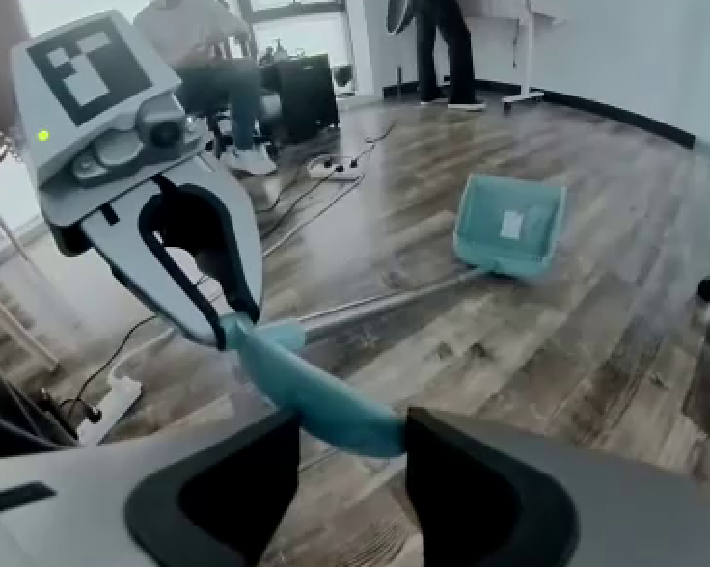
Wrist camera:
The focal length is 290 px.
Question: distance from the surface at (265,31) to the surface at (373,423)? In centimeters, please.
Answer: 299.1 centimeters

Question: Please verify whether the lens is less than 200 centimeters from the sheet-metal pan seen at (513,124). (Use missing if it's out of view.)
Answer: missing

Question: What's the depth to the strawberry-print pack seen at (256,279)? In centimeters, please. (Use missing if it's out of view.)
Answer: missing

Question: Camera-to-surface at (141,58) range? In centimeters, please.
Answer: 11.4 centimeters

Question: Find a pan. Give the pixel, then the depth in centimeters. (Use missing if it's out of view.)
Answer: (512,222), 67.2 centimeters

